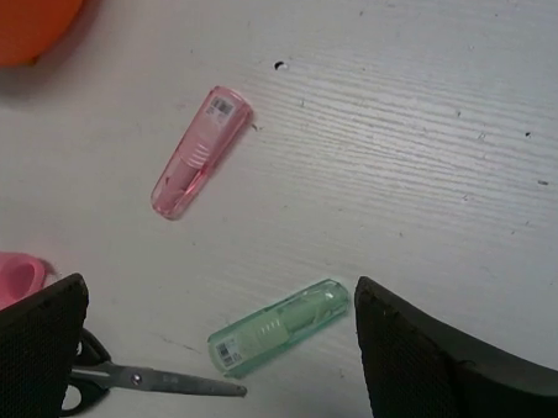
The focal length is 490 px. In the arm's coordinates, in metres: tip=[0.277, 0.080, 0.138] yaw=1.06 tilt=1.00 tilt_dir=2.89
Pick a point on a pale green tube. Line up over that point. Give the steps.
Pale green tube: pixel (241, 348)
Going straight down, the gripper lands at: (316, 276)
Gap right in the picture ≈ -0.039 m
Gap up in the picture ≈ -0.040 m
Picture right, in the arm's axes = (cos(yaw), sin(yaw)) = (cos(1.06), sin(1.06)) = (0.489, 0.872)
Picture up, in the arm's axes = (-sin(yaw), cos(yaw)) = (-0.872, 0.489)
Move = gap right × picture right + gap up × picture up = -0.039 × (0.489, 0.872) + (-0.040) × (-0.872, 0.489) = (0.016, -0.054) m
Goal = tip + move = (0.277, 0.080) + (0.016, -0.054) = (0.293, 0.026) m
Distance to move = √(0.016² + (-0.054)²) = 0.056 m
Lined up before moving (within 0.02 m)? 0.056 ≥ 0.02, so no
